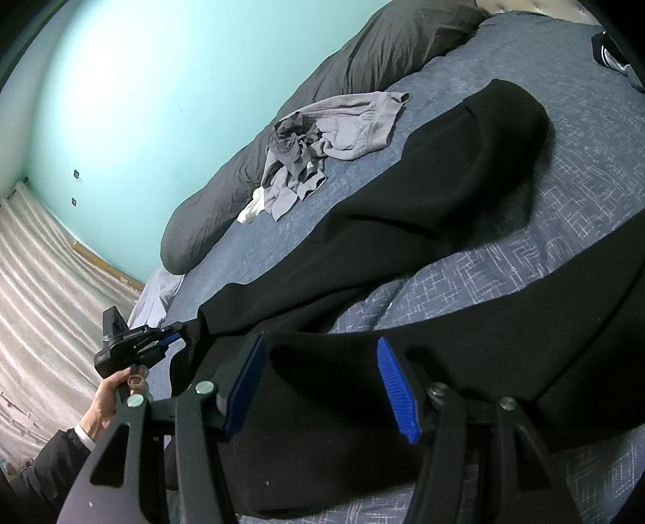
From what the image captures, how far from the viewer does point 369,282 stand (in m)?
0.213

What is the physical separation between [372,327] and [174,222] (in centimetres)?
117.5

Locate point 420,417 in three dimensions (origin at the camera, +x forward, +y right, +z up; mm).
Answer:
(64, 31, -44)

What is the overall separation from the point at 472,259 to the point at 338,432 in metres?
0.150

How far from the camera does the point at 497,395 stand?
91 mm

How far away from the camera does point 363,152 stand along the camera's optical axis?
408mm

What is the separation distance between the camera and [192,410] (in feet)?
0.204

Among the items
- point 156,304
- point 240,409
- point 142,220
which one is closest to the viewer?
point 240,409

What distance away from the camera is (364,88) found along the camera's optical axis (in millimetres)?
587

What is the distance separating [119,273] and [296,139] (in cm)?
195.6

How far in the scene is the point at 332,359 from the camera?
0.460ft

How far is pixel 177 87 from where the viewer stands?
75.9 cm

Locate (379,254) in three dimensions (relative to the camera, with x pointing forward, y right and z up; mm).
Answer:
(208, 49, 18)

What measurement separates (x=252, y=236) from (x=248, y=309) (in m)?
0.351

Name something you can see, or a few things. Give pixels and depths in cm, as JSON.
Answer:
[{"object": "long black garment", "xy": [423, 201], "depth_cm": 16.7}]

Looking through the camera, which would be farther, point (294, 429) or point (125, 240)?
point (125, 240)

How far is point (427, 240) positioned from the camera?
188 millimetres

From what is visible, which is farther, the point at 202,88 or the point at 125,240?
the point at 125,240
